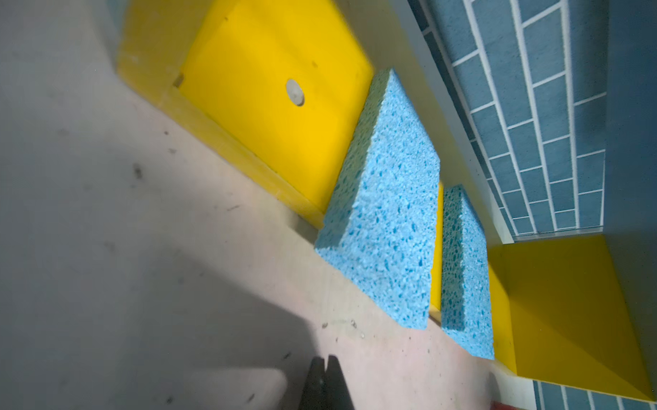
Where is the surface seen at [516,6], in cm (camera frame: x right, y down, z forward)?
(22.6, -22.1, 31.9)

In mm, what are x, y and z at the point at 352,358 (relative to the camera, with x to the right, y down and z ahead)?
(12, 70, 112)

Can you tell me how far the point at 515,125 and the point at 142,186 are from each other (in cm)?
54.5

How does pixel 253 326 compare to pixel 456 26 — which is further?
pixel 456 26

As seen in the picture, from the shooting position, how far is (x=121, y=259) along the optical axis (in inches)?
2.32

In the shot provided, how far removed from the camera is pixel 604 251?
34.7 centimetres

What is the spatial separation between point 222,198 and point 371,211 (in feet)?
0.190

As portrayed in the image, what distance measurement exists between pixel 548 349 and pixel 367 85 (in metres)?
0.425

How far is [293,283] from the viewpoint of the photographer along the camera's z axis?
96mm

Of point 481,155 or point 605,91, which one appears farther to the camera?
point 481,155

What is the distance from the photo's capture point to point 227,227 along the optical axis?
81 mm

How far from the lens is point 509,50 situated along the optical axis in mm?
355

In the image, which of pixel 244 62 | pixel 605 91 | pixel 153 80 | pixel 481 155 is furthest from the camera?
pixel 481 155

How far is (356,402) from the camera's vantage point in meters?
0.107

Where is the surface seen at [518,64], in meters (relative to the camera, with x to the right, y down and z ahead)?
(0.268, -0.183, 0.366)

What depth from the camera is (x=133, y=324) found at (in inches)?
2.25

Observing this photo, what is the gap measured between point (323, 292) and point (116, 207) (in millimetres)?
79

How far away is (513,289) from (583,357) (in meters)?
0.104

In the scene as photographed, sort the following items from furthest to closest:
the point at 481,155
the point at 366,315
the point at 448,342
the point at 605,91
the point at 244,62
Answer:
1. the point at 481,155
2. the point at 605,91
3. the point at 448,342
4. the point at 366,315
5. the point at 244,62

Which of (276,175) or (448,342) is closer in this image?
(276,175)

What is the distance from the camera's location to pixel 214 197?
80 millimetres

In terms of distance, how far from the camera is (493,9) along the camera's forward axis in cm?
32.5

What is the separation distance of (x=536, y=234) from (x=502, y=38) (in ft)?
1.908
